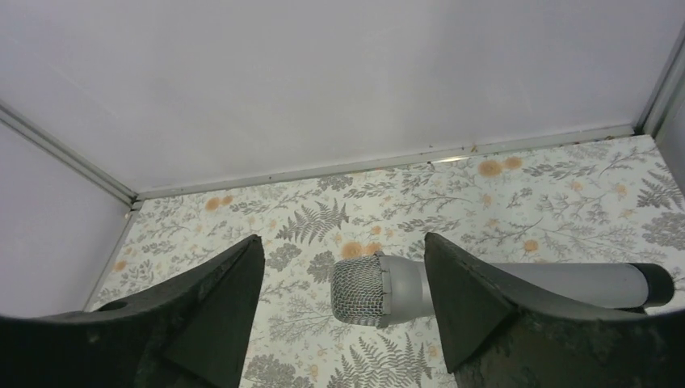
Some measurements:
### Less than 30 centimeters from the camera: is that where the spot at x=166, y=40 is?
nope

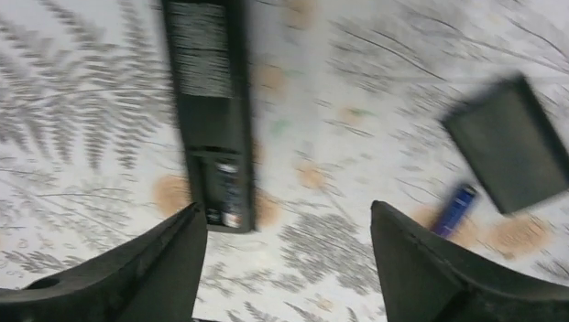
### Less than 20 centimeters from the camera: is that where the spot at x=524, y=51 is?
yep

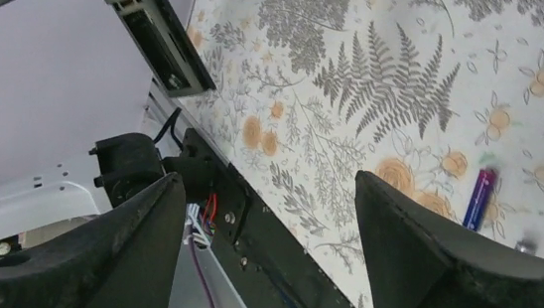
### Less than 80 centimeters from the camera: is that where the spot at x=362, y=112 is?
yep

